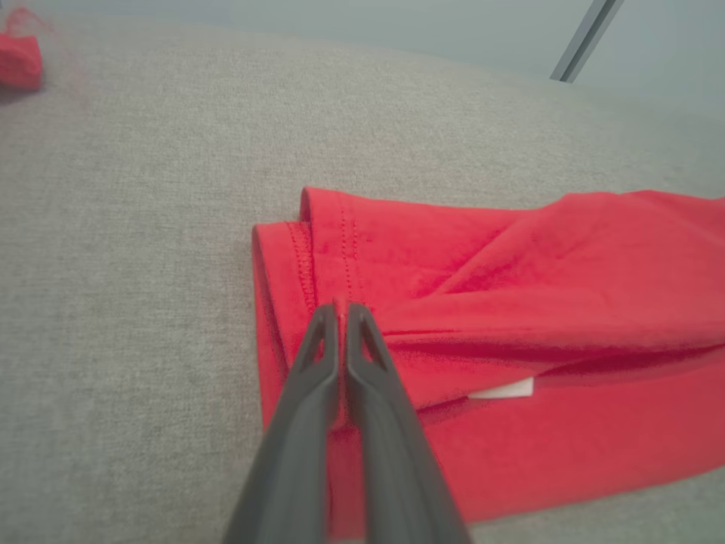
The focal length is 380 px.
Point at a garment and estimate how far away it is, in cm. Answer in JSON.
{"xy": [642, 297], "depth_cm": 16.2}
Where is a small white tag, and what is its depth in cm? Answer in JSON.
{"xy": [515, 390], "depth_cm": 13.8}
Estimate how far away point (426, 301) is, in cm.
13.7
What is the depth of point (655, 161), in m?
0.30
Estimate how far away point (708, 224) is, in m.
0.21
